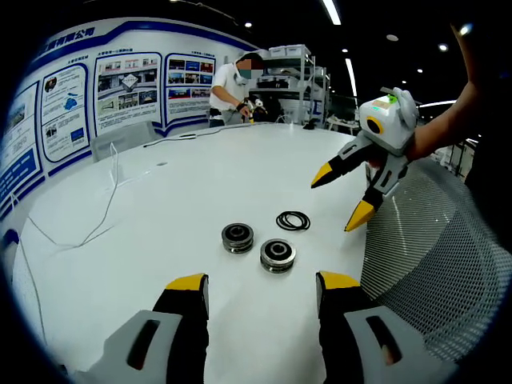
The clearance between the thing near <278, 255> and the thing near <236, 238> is 2 centimetres.
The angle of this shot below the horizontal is 29 deg.
